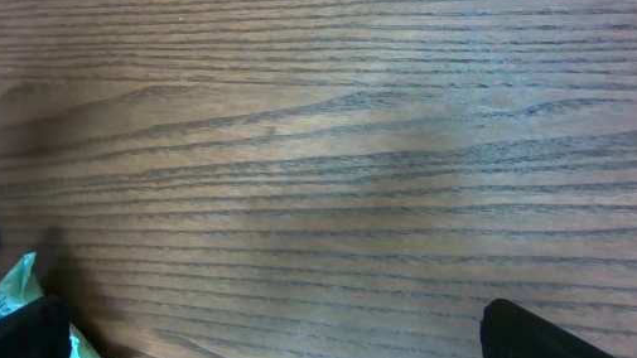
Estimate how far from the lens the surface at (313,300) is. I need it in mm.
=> The camera is 178 mm from the surface at (313,300).
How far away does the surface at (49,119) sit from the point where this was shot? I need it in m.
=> The camera is 0.205 m from the surface at (49,119).
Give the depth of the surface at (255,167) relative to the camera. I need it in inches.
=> 7.1 in.
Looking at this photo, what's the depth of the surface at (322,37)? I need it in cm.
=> Its depth is about 17.2 cm.
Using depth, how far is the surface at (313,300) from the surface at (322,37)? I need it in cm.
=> Looks like 11.2 cm.
